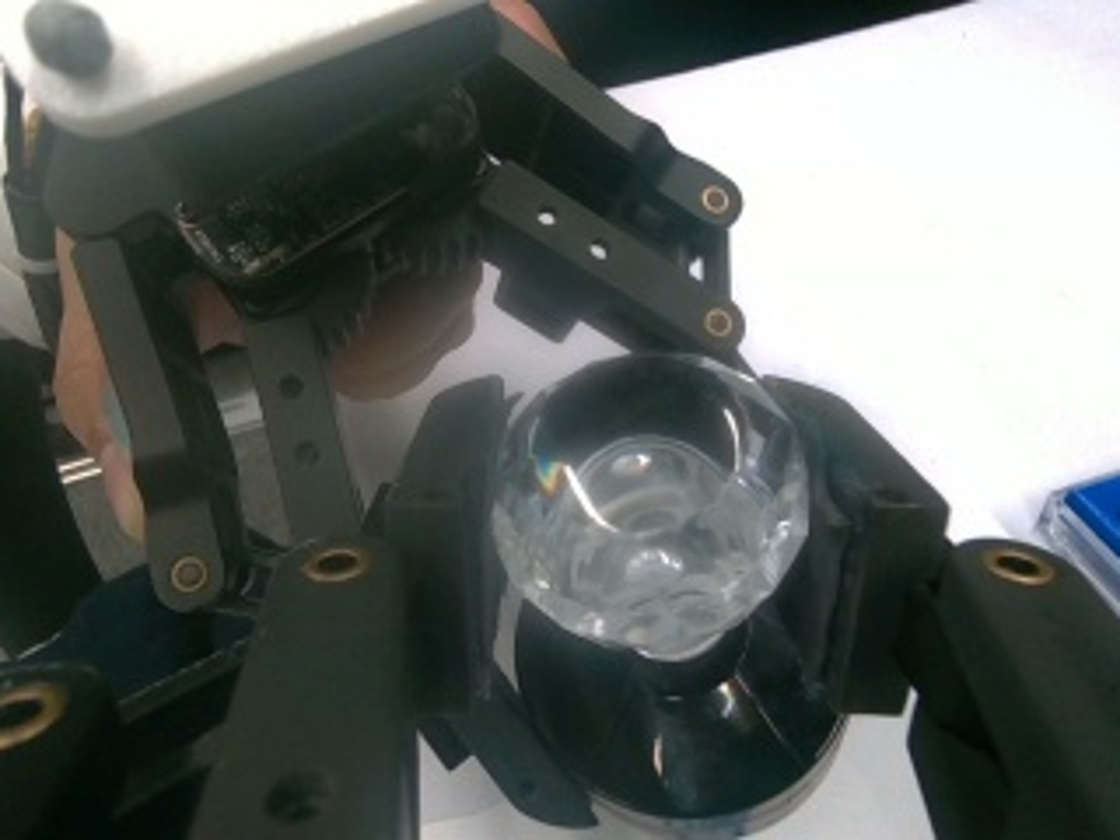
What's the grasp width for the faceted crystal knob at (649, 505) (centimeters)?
3.6 cm
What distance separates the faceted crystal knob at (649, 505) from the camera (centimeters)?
8.2 cm
